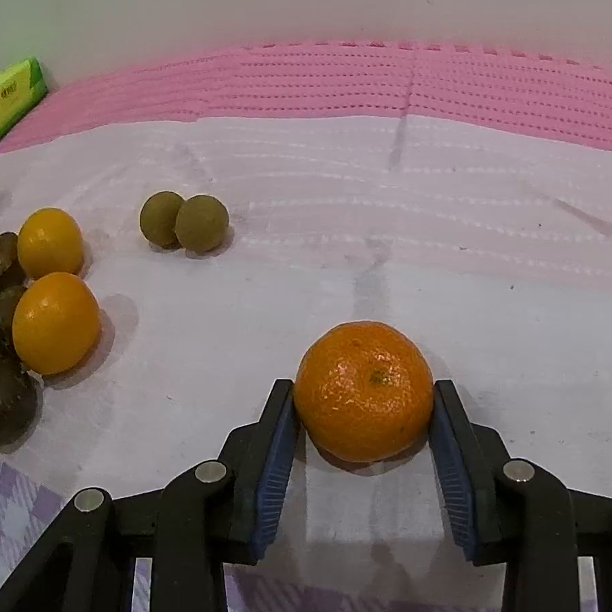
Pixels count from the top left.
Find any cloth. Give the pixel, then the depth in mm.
(x=501, y=260), 164 mm

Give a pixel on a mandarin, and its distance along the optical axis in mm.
(x=364, y=392), 101 mm

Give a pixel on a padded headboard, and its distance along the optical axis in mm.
not in the image

